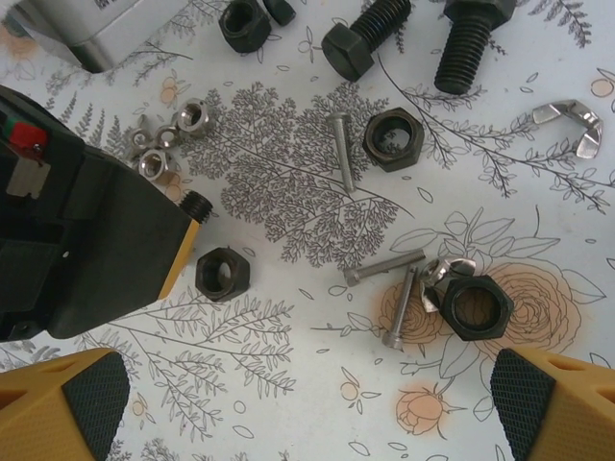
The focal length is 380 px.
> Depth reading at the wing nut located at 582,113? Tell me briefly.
I'd say 13.9cm.
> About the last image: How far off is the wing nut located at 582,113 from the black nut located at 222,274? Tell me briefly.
Roughly 16.7cm in a straight line.
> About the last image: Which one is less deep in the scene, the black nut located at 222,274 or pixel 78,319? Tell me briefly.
Looks like pixel 78,319.
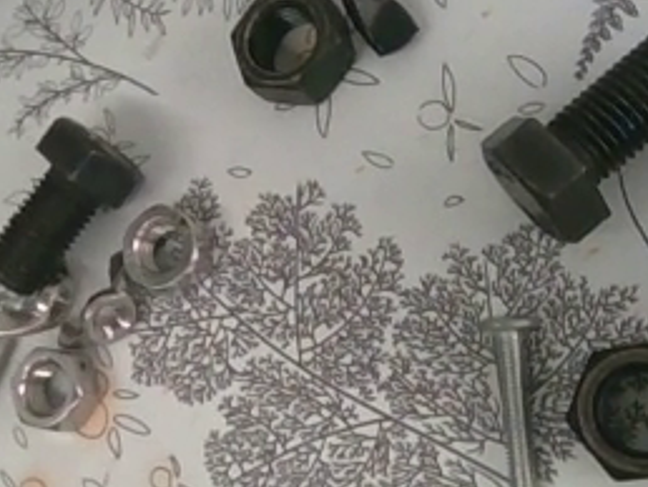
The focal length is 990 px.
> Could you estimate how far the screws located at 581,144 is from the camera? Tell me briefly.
Somewhere near 18.5cm.
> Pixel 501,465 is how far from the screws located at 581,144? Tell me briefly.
It's about 6.4cm.
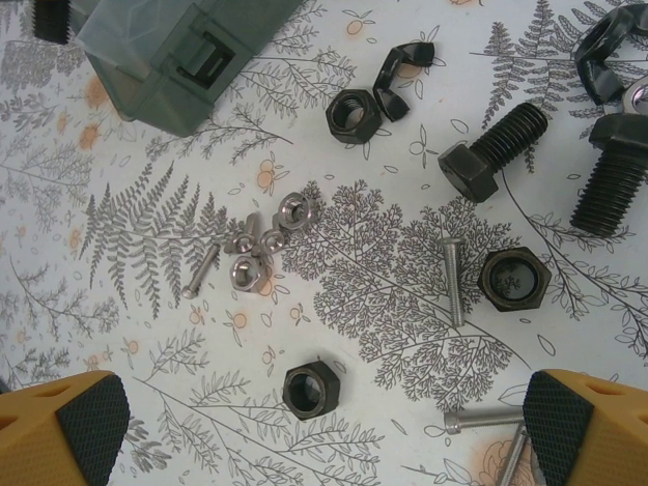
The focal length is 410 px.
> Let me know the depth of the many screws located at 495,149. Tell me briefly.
The camera is 15.8cm from the many screws located at 495,149.
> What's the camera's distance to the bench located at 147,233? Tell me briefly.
Roughly 27.1cm.
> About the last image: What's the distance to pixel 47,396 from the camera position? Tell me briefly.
Somewhere near 7.8cm.
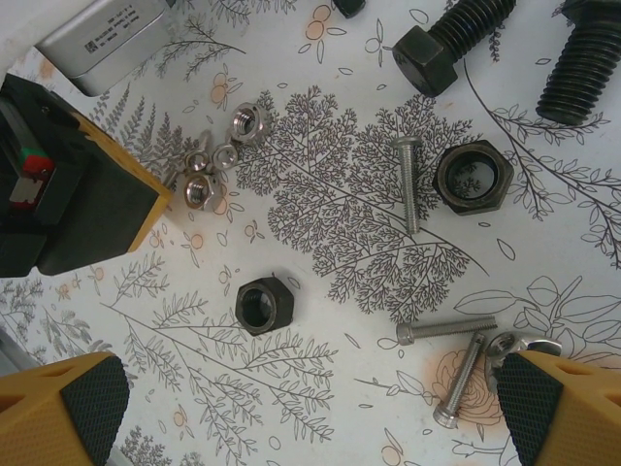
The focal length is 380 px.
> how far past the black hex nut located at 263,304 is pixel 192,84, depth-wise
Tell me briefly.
Estimated 3.3cm.
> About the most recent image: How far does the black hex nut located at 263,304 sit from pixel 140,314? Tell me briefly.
That's roughly 9.2cm.
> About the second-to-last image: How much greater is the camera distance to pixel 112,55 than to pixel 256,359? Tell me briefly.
Roughly 3.8cm.
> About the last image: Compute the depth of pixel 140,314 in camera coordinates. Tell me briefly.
Looks like 22.5cm.
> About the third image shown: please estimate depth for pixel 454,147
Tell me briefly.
About 16.1cm from the camera.
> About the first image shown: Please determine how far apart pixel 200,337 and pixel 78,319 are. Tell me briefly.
I'd say 7.9cm.
